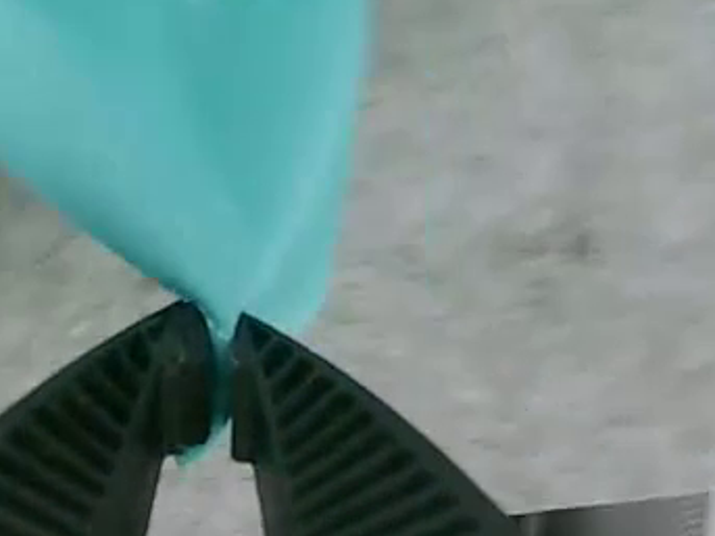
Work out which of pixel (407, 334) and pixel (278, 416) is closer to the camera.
Pixel (278, 416).
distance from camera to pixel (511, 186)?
~31.0 cm.
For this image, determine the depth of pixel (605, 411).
~35.9 cm.
